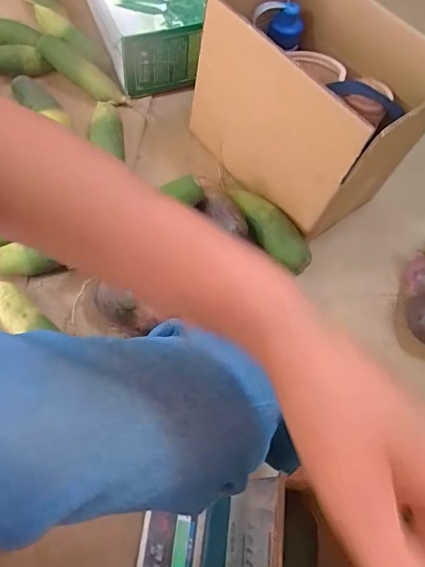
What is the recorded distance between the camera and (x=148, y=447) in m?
0.251

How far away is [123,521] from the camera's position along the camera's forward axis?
607 millimetres

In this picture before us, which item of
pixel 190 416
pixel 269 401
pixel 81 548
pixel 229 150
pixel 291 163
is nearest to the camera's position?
pixel 190 416

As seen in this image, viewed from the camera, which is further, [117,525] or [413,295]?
[413,295]

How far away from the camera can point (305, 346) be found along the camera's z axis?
18.3 cm

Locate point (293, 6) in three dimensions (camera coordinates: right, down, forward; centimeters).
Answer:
(13.3, -45.4, 72.2)

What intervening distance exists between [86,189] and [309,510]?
44.5cm

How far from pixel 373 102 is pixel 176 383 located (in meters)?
0.619

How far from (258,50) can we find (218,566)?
652mm

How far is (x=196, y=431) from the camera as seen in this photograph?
25.5 centimetres

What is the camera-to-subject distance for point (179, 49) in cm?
82.0

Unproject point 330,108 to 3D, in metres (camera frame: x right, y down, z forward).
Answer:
(0.153, -0.227, 0.586)

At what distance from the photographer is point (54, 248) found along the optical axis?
0.737 ft

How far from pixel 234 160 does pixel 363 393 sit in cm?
71.0

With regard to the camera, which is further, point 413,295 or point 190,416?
point 413,295

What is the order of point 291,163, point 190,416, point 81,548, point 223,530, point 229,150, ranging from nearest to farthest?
point 190,416 < point 223,530 < point 81,548 < point 291,163 < point 229,150

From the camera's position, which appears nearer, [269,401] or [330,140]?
[269,401]

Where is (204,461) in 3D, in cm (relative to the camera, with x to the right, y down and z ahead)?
(-0.5, 9.9, 26.4)

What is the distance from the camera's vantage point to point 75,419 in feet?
0.843

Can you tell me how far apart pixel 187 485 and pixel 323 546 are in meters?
0.383

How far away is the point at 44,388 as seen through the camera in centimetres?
26.9

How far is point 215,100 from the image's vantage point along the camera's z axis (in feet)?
2.520

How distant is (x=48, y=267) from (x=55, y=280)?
0.030m
